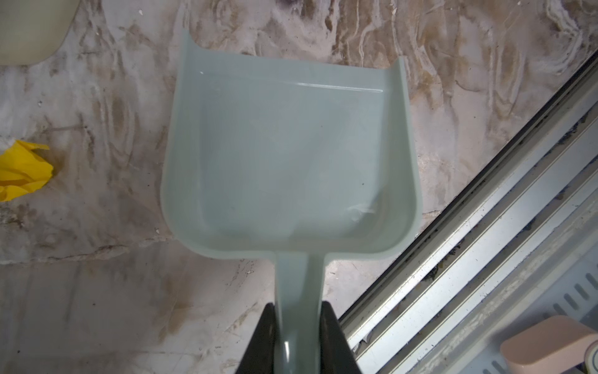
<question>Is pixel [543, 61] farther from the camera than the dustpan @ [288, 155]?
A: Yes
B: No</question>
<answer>A</answer>
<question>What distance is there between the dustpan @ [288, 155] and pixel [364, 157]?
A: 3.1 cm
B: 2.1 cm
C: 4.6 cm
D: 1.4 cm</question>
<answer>C</answer>
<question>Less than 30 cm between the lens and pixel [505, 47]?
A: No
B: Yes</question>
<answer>B</answer>
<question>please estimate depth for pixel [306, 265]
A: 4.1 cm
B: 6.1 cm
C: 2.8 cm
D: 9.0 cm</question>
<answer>D</answer>
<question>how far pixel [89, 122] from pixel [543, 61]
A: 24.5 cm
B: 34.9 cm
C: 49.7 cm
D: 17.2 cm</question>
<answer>B</answer>
